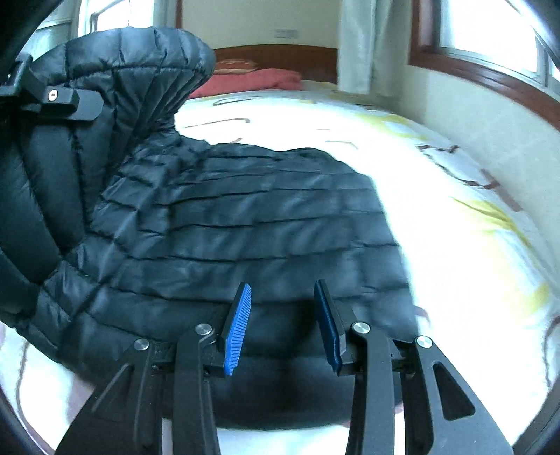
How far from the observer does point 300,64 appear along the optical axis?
1.362 metres

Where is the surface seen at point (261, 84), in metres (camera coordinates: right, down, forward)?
(-0.136, -0.936, 1.097)

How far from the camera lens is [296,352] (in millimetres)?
105

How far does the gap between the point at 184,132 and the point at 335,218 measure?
1.753 feet

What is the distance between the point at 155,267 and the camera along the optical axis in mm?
133

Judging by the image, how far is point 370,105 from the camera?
0.876 m

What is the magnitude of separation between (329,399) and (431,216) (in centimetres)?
28.4

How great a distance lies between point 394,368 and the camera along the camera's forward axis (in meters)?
0.062

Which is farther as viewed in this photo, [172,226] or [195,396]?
[172,226]

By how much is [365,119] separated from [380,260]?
27.14 inches

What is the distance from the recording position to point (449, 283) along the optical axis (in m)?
0.182

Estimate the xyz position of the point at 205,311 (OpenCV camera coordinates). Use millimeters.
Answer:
(-46, 44, 114)

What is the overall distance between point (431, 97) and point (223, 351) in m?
1.023

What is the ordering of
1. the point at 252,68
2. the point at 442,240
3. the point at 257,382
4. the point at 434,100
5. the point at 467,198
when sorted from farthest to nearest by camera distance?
the point at 252,68 → the point at 434,100 → the point at 467,198 → the point at 442,240 → the point at 257,382

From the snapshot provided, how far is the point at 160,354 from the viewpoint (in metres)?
0.062

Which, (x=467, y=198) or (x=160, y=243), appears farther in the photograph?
(x=467, y=198)

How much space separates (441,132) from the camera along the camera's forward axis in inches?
23.72

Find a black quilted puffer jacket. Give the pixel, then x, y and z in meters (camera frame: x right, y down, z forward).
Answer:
(245, 217), at (-0.031, -0.015, 0.172)
